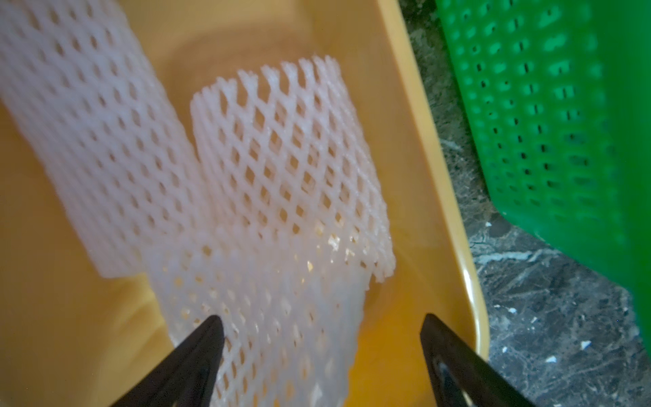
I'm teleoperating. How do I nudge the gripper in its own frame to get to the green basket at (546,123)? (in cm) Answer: In the end effector's own frame, reaching the green basket at (546,123) takes a move of 8.0 cm to the right, 7.3 cm up and 2.0 cm forward.
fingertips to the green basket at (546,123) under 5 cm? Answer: no
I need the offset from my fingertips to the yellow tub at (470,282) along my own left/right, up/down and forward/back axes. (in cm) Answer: Seen from the gripper's frame, the fingertips reach the yellow tub at (470,282) by moving 5.3 cm to the right, 2.7 cm up and 0.3 cm back.
